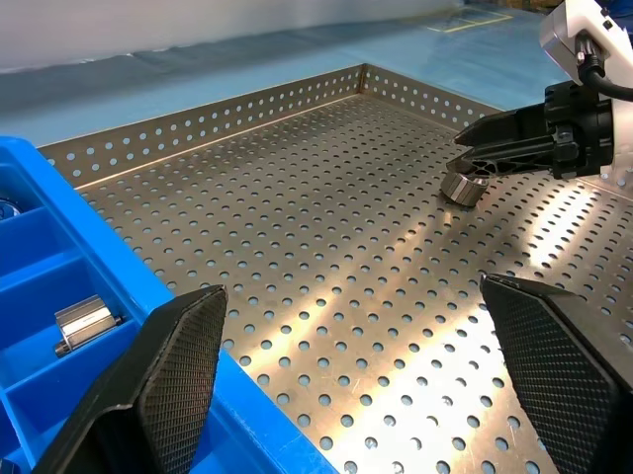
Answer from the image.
**Question:** Depth to the spot at pixel x=536, y=369, please. Use cm.
**Answer:** 7.8

**Question:** Depth to the spot at pixel x=328, y=407, please. Use cm.
**Answer:** 18.7

**Question:** Depth to the spot at pixel x=539, y=387, please. Use cm.
**Answer:** 7.7

**Question:** Depth to the spot at pixel x=493, y=22, please. Use cm.
**Answer:** 99.3

**Question:** Depth to the spot at pixel x=177, y=450, please. Use cm.
**Answer:** 7.0

**Question:** Depth to the spot at pixel x=60, y=287, please. Use cm.
**Answer:** 18.4

